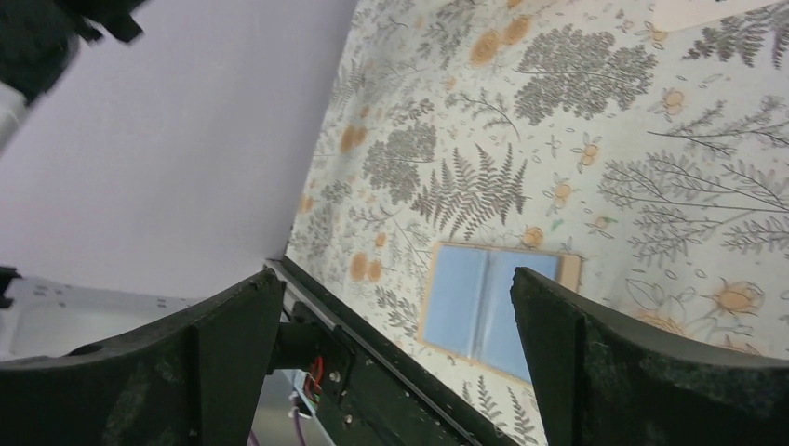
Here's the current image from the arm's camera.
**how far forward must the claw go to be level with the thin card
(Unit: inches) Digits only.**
8.3

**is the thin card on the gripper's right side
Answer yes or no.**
Yes

